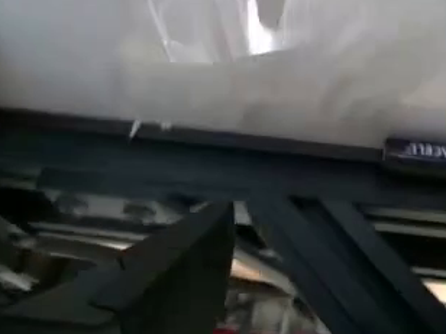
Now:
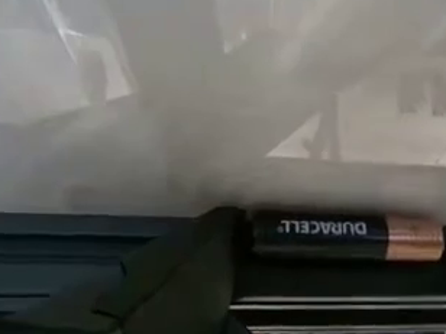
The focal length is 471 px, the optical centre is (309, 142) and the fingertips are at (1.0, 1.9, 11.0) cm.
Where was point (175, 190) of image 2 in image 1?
[327, 119]
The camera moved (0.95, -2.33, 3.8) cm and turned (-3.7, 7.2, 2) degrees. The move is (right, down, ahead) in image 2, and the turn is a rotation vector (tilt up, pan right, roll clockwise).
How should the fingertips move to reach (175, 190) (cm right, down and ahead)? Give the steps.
Match in image 1: (327, 119)
Lens distortion: small
Corrected for the turn = (327, 119) rotated by (3.7, -7.2, -2) degrees = (266, 89)
Parallax in y = 89 - 190 = -101 px
Pixels from centre = 89 - 142 = -53 px
Depth = (focal length × move down - pixels from centre × move ahead) / parallax = (471 × (-2.33) - (-53) × 3.8) / (-101) = (-1097.43 - (-201.4)) / (-101) = -896.03 / (-101) = 8.9 cm
Right of the camera = (x - centre x) × depth / focal length = (175 - 309) × 8.9 / 471 = -2.5 cm
Down from the camera = (y - centre y) × depth / focal length = (190 - 142) × 8.9 / 471 = 0.9 cm
Offset = (right, down, depth) - fingertips = (-2.5, 0.9, 8.9) - (1.0, 1.9, 11.0) = (-3.5, -1.0, -2.1) cm
Would closing now pinch that exact spot? maybe
